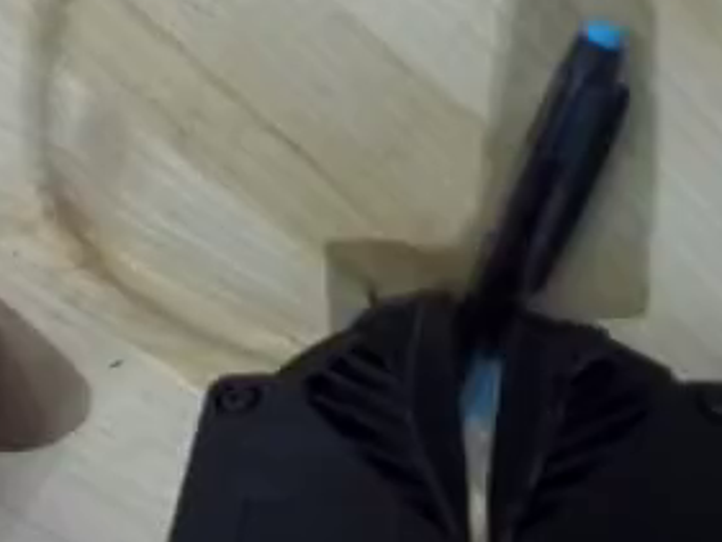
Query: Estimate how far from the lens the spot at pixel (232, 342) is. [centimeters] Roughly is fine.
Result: 22 centimeters
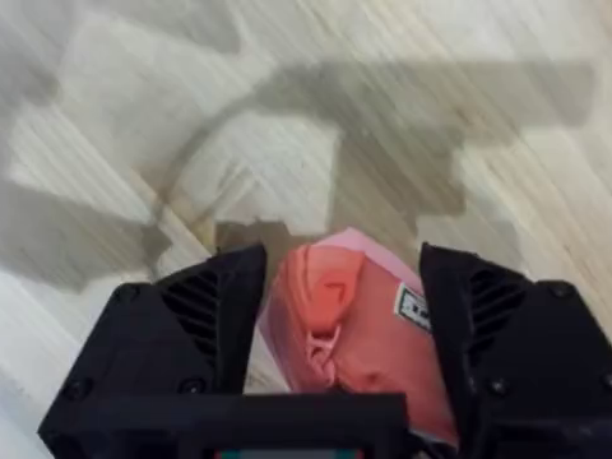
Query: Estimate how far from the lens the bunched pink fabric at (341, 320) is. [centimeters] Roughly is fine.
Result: 19 centimeters
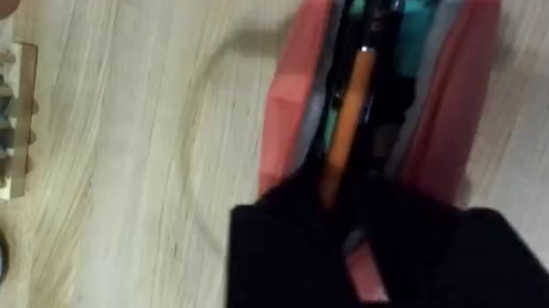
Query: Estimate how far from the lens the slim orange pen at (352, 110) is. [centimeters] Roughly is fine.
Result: 19 centimeters
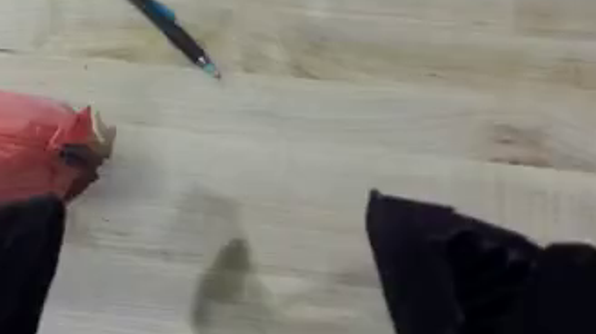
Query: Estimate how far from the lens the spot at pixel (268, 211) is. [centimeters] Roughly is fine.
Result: 45 centimeters
